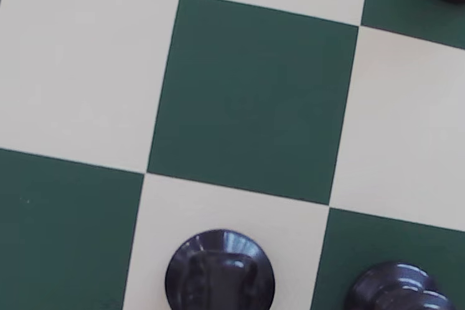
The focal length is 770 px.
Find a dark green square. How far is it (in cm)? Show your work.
Position in the image: (258, 65)
Edges: (163, 82), (343, 115)
Size in pixels = sqrt((343 - 163)**2 + (115 - 82)**2) = 183 px
Actual size ~ 3.6 cm
Distance from the camera = focal length * actual size / size in pixels = 770 * 3.6 / 183 = 15.1 cm
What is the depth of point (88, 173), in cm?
15.0
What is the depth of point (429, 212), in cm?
15.4
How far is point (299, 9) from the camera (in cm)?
15.1
